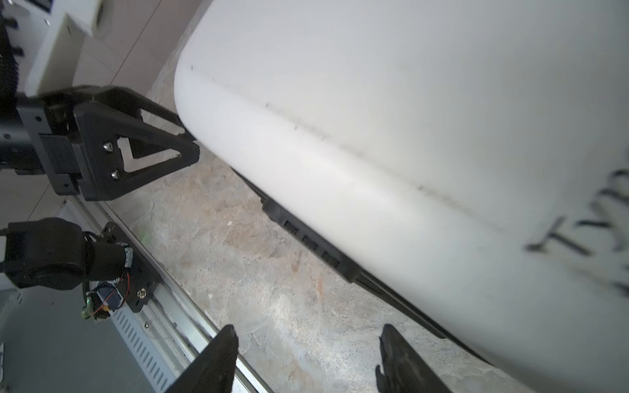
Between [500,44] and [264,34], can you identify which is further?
[264,34]

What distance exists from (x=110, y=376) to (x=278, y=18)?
1.797 feet

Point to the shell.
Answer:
(408, 102)

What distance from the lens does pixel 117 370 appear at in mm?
374

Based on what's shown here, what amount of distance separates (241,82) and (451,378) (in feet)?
1.013

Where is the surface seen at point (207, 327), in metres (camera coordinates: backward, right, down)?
(-0.340, -0.147, 0.166)

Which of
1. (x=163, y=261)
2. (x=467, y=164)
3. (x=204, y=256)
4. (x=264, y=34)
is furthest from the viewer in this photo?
(x=163, y=261)

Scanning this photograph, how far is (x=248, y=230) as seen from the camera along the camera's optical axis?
13.99 inches

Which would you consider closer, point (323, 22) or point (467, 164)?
point (467, 164)

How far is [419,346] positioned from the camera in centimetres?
24.1

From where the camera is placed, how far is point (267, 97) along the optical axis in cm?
10.1

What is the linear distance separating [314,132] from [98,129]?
0.578 feet

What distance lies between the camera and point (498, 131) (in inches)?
2.54

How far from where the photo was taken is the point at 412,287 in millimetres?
80

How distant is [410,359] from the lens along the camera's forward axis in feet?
0.220

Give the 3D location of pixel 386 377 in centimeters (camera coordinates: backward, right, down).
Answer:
(-8.1, 3.1, 5.7)

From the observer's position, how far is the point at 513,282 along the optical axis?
0.062 m

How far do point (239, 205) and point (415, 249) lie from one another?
333mm
